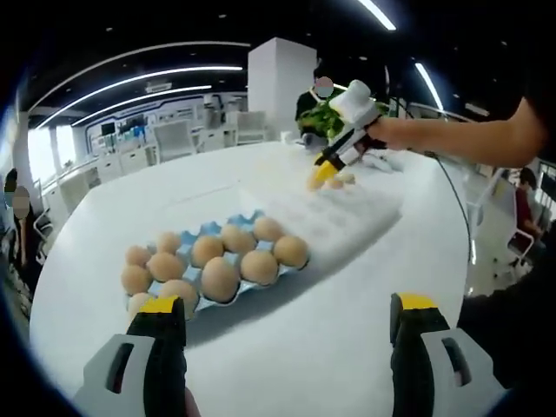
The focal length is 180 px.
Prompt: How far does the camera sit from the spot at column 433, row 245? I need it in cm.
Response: Depth: 26.6cm.

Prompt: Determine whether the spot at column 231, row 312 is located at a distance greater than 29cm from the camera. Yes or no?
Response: No.

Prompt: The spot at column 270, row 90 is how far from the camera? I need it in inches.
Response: Depth: 107.9in.

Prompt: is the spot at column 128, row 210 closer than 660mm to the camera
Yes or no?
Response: Yes.

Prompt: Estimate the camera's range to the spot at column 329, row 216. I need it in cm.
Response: 30.6cm.

